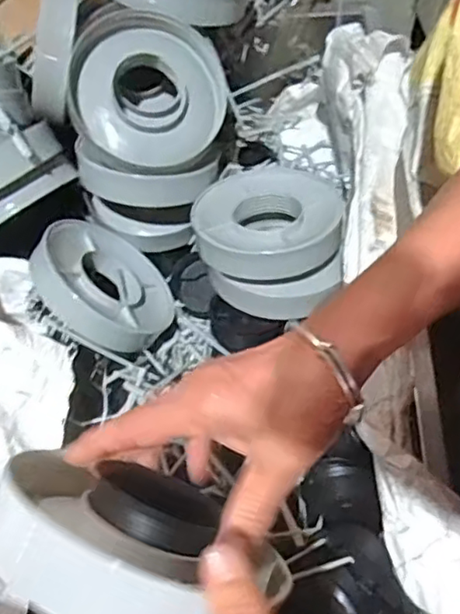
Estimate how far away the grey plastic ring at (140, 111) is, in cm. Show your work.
Edges: (148, 12), (148, 172)
Actual span: about 16.8 cm
Span in pixels = 172 - 12 = 160 px
Focal length: about 620 px
Depth = focal length * actual span / span in pixels = 620 * 16.8 / 160 = 65.1 cm
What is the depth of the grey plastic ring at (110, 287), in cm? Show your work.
Edges: (45, 231), (155, 342)
Actual span: about 16.6 cm
Span in pixels = sqrt((155 - 45)^2 + (342 - 231)^2) = 156 px
Depth = focal length * actual span / span in pixels = 620 * 16.6 / 156 = 66.0 cm
